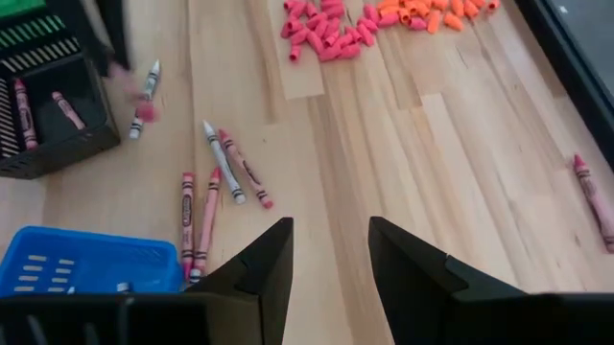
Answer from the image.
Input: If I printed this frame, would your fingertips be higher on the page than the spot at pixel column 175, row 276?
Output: Yes.
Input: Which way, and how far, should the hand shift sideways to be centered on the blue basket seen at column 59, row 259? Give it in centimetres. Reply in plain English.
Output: 19.9 cm left to line up with the blue basket seen at column 59, row 259.
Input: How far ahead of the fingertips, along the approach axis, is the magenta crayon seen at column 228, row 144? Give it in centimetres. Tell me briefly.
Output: Around 19.1 cm to go.
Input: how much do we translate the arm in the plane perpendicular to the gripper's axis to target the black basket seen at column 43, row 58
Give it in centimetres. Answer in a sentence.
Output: I'd say 28.4 cm left and 5.6 cm up.
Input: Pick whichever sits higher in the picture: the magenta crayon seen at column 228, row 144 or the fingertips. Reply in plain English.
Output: The magenta crayon seen at column 228, row 144 is higher in the picture.
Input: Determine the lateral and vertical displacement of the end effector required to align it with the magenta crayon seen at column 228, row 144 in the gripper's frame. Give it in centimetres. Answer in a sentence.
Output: In the gripper's frame, pointing the fingers straight at the magenta crayon seen at column 228, row 144 calls for a shift of 8.2 cm left and 2.1 cm down.
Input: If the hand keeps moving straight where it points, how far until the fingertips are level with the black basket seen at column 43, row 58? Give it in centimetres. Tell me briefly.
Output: Still 25.0 cm.
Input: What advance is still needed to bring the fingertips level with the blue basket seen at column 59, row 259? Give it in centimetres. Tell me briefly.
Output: Still 10.3 cm.
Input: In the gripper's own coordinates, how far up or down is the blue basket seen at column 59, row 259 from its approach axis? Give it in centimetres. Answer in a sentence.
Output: The TCP, moving up or down in the gripper's frame to center on the blue basket seen at column 59, row 259, needs to go 8.8 cm down.
